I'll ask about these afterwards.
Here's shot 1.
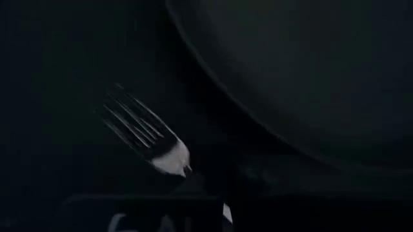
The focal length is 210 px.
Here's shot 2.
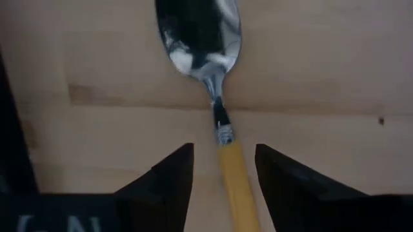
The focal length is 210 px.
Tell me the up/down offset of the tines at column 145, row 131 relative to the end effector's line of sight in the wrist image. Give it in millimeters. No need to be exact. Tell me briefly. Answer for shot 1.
Looks like 6 mm up.
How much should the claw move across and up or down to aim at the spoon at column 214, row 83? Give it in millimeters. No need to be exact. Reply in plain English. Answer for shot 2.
Needs 7 mm left and 33 mm up to point at the spoon at column 214, row 83.
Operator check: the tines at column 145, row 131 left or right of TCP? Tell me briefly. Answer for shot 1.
Going by the photo, left.
